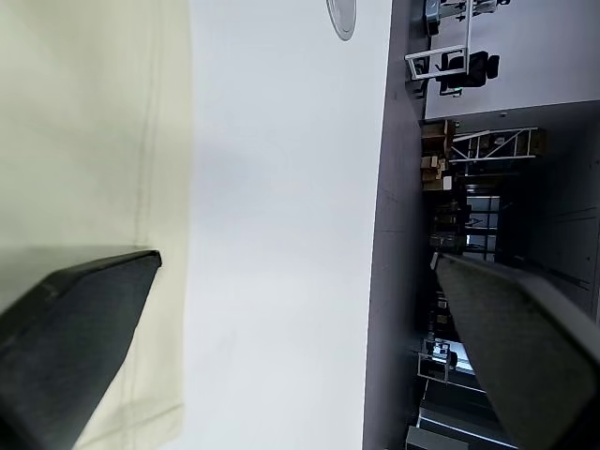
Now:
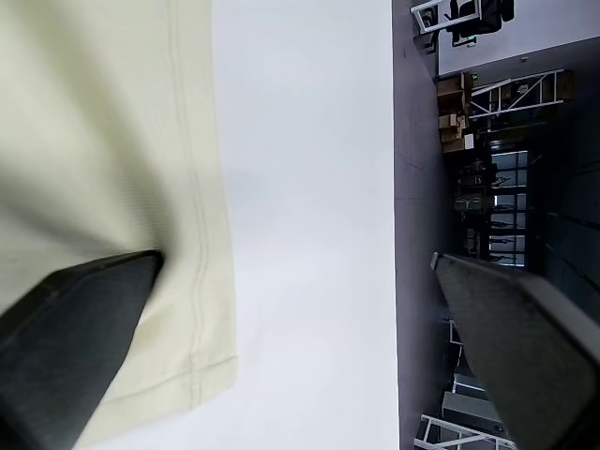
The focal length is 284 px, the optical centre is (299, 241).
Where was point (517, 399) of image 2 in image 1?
on the gripper
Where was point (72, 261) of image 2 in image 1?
on the gripper
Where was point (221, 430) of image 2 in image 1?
out of view
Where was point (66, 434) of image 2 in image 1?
on the gripper
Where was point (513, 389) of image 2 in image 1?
on the gripper
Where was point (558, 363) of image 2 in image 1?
on the gripper
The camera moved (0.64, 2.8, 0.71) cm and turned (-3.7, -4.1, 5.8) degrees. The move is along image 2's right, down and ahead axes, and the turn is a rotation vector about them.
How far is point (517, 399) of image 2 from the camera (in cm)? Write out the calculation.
In image 1: it moves with the camera, so can't triangulate
Estimated depth ≈ 6.1 cm
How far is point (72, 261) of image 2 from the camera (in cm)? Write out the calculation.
In image 1: it moves with the camera, so can't triangulate
Estimated depth ≈ 7.1 cm
